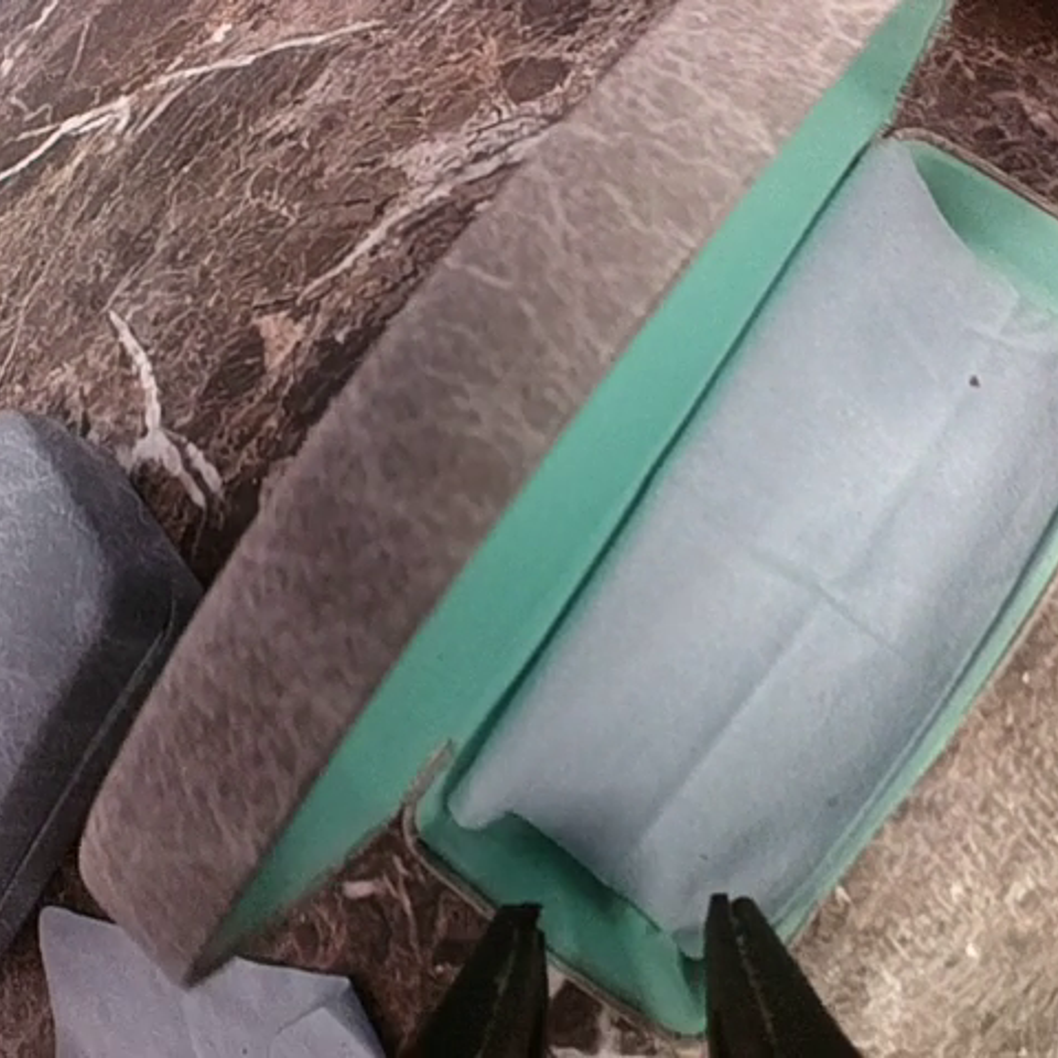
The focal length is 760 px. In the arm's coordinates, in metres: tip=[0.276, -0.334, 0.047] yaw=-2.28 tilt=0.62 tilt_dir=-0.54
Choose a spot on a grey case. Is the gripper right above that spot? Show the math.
Grey case: pixel (62, 596)
Spot straight below the gripper: (647, 878)
Gap right in the picture ~ -0.104 m
Gap up in the picture ~ 0.048 m
Picture right, in the arm's axes = (cos(yaw), sin(yaw)) = (cos(-2.28), sin(-2.28)) = (-0.651, -0.759)
Picture up, in the arm's axes = (-sin(yaw), cos(yaw)) = (0.759, -0.651)
Move = gap right * picture right + gap up * picture up = -0.104 * (-0.651, -0.759) + 0.048 * (0.759, -0.651) = (0.104, 0.048) m
New position = tip + move = (0.276, -0.334) + (0.104, 0.048) = (0.380, -0.286) m
Length of the move = sqrt(0.104**2 + 0.048**2) = 0.115 m
Lined up (within 0.02 m)? 0.115 >= 0.02, so no
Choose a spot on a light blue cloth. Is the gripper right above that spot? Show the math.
Light blue cloth: pixel (816, 563)
Spot straight below the gripper: (647, 878)
Gap right in the picture ~ 0.030 m
Gap up in the picture ~ 0.053 m
Picture right, in the arm's axes = (cos(yaw), sin(yaw)) = (cos(-2.28), sin(-2.28)) = (-0.651, -0.759)
Picture up, in the arm's axes = (-sin(yaw), cos(yaw)) = (0.759, -0.651)
Move = gap right * picture right + gap up * picture up = 0.030 * (-0.651, -0.759) + 0.053 * (0.759, -0.651) = (0.021, -0.057) m
New position = tip + move = (0.276, -0.334) + (0.021, -0.057) = (0.297, -0.391) m
Length of the move = sqrt(0.021**2 + (-0.057)**2) = 0.061 m
Lined up (within 0.02 m)? 0.061 >= 0.02, so no
